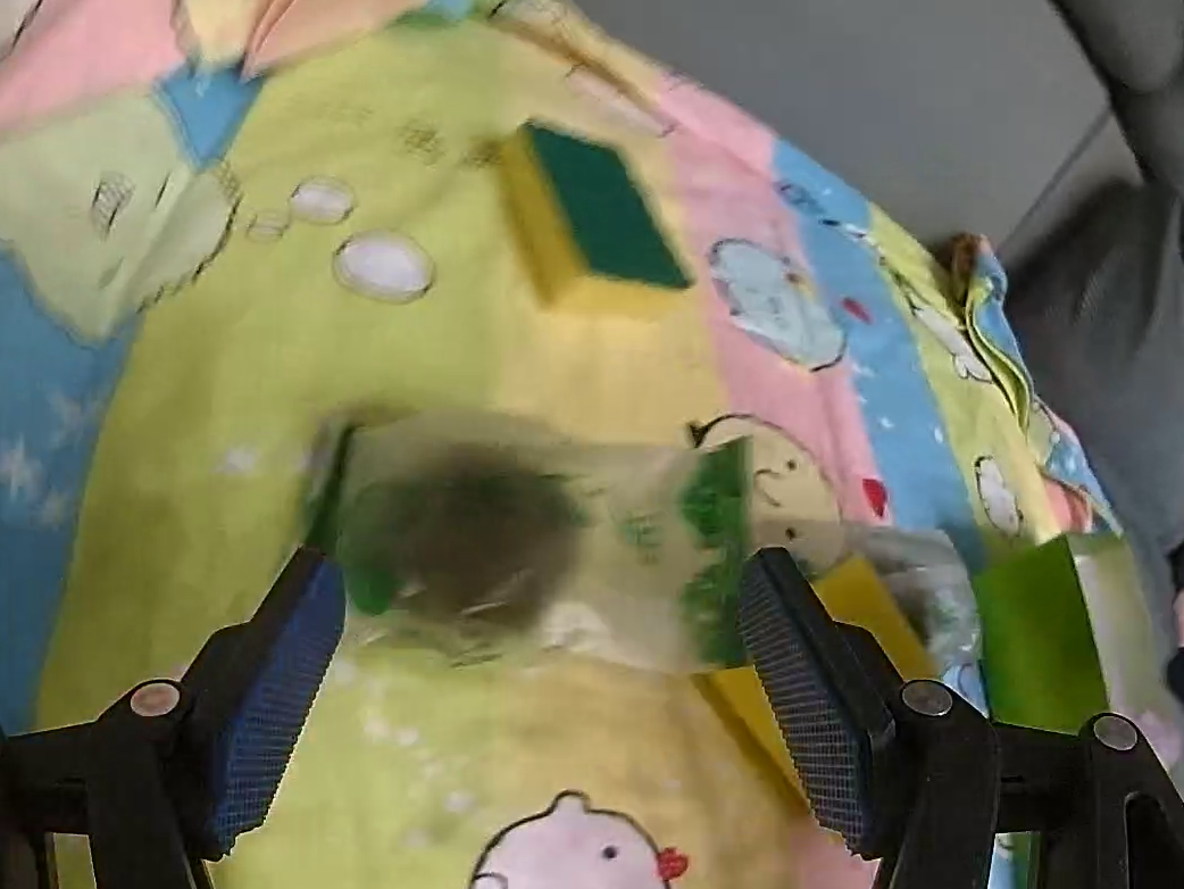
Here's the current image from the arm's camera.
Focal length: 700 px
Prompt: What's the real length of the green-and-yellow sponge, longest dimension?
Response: 9.8 cm

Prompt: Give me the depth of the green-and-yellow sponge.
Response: 27.9 cm

